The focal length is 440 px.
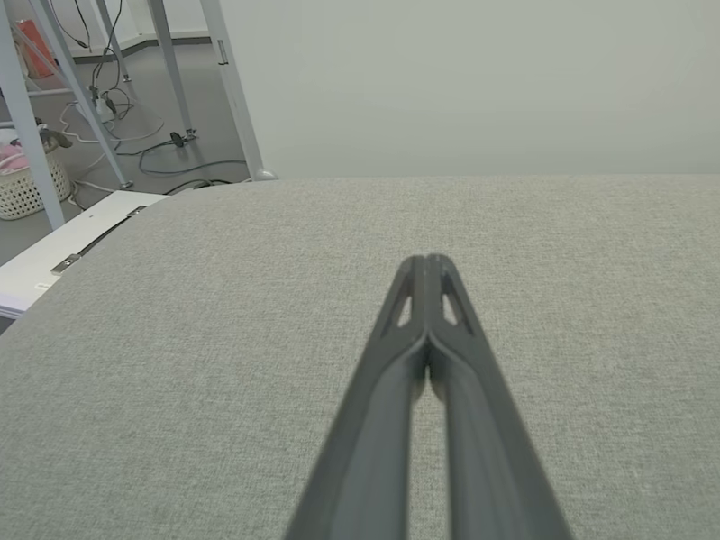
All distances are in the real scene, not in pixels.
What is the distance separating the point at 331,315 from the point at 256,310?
2.19 inches

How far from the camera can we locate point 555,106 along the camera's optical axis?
0.588m

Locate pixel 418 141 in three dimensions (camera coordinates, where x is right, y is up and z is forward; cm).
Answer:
(9.3, 20.4, 67.5)

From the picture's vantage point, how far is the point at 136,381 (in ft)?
0.962

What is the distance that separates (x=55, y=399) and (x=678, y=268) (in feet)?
1.392

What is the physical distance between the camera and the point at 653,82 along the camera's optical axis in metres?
0.536

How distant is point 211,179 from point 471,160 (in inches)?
36.57

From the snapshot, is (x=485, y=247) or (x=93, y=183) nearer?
(x=485, y=247)

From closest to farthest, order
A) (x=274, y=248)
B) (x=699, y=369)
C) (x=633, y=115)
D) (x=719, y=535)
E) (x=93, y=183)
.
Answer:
(x=719, y=535) < (x=699, y=369) < (x=274, y=248) < (x=633, y=115) < (x=93, y=183)

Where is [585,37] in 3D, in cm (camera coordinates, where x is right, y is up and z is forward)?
(29.4, 30.5, 52.2)

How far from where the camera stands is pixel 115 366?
30.6 cm

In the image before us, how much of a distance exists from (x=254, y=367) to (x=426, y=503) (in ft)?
0.434

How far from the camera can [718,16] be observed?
469 millimetres

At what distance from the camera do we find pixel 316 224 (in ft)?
1.307

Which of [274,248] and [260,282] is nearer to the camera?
[260,282]

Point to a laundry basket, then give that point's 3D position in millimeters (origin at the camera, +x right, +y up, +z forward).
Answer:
[13, 187], at (-934, 226, 1249)

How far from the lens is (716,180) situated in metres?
0.394

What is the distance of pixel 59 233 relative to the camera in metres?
0.848
